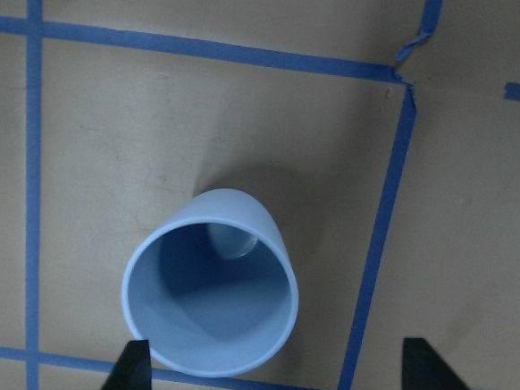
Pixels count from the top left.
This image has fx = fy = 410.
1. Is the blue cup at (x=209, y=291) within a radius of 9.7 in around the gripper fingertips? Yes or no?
Yes
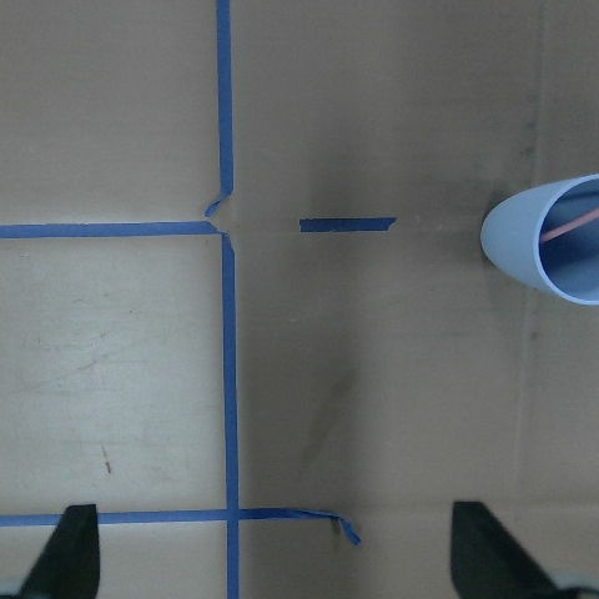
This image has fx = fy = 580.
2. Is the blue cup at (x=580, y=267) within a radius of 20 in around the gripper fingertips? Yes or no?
Yes
